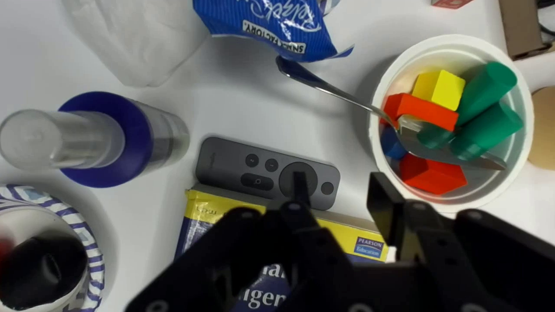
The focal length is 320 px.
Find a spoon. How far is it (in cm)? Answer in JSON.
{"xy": [409, 125], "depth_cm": 30.3}
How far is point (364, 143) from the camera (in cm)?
32.8
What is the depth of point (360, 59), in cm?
32.2
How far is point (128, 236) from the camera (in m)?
0.306
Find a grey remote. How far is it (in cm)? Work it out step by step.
Location: (247, 169)
Endpoints: (198, 158), (336, 190)
Size in the image = sqrt((336 - 198)^2 + (190 - 158)^2) = 142 px
Physical size ≈ 14.0 cm
Depth = focal length * physical size / size in the image = 320 * 14.0 / 142 = 31.5 cm
